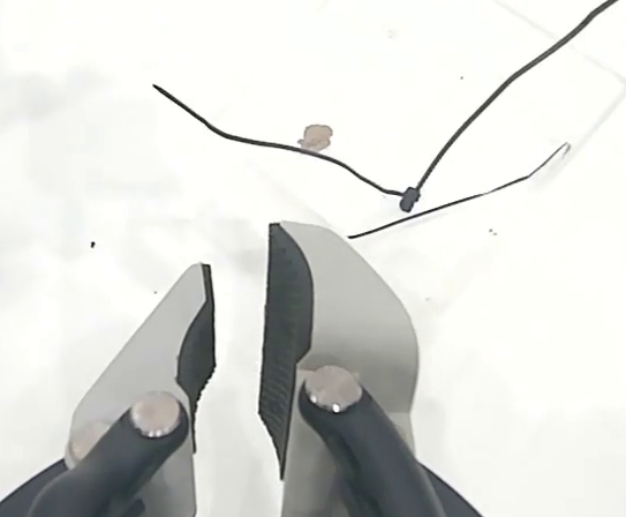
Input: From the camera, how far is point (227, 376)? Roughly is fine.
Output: approximately 206 mm
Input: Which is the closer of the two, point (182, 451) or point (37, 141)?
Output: point (182, 451)
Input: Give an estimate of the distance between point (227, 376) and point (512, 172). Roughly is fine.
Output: approximately 131 mm
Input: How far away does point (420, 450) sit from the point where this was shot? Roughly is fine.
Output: approximately 201 mm
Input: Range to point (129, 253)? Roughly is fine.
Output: approximately 215 mm
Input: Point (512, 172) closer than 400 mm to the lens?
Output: yes
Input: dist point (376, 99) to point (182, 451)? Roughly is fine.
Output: approximately 175 mm
